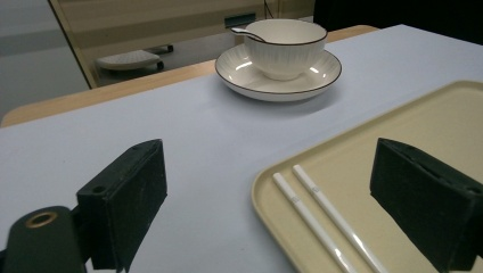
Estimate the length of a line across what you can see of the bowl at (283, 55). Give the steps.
True size ≈ 9.9 cm
Edge pixels: (247, 50), (322, 50)
Apparent size = 322 − 247 = 75 px
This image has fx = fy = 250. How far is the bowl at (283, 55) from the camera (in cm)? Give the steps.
Depth = focal length × true size ÷ apparent size = 250 × 9.9 ÷ 75 = 33.0 cm
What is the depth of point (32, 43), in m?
1.030
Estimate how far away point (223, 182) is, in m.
0.231
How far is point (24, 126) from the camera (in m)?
0.304
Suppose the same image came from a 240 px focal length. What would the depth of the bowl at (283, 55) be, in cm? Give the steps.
Depth = focal length × true size ÷ apparent size = 240 × 9.9 ÷ 75 = 31.7 cm
